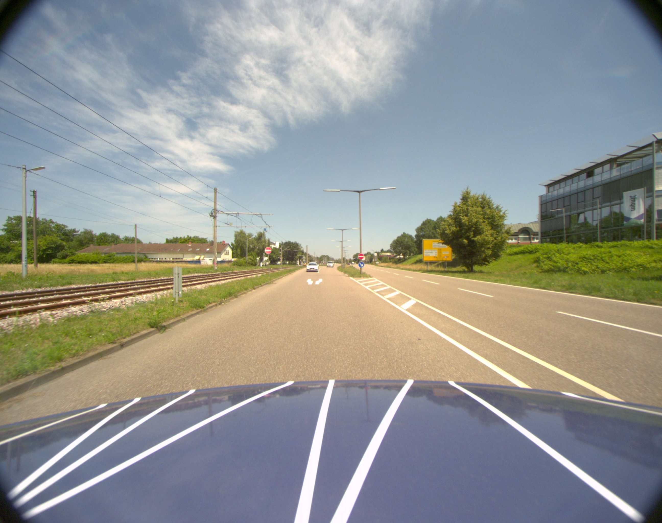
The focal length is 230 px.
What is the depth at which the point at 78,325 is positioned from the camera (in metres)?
5.25

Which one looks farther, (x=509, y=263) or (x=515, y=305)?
(x=509, y=263)

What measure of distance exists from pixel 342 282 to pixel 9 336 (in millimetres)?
15894

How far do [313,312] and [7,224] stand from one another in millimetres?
105932

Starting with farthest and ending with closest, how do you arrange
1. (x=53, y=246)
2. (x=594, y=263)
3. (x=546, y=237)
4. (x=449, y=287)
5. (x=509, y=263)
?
(x=53, y=246)
(x=546, y=237)
(x=509, y=263)
(x=594, y=263)
(x=449, y=287)

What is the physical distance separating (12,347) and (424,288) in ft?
49.0

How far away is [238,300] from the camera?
34.5 ft

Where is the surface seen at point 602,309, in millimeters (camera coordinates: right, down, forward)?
(8727, 1451, 7521)

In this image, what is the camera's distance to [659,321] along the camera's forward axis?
593 centimetres

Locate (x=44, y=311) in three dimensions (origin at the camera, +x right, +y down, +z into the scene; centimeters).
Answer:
(-852, 139, 687)

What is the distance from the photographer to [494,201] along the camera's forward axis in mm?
25974

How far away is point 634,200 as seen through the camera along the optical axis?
2672 cm

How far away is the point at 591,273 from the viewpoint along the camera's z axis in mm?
19572

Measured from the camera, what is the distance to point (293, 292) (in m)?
12.9

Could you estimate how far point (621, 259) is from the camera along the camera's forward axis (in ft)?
62.4

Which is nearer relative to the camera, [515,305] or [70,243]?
[515,305]

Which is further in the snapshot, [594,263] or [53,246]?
[53,246]

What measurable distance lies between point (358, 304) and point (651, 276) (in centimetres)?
2185

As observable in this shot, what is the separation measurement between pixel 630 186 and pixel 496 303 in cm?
3991

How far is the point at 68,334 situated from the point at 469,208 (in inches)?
1193

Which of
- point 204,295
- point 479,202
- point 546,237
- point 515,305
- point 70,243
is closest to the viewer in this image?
point 515,305

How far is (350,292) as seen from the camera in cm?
1295

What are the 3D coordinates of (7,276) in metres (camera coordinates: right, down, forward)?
(-22.62, 0.89, 16.21)
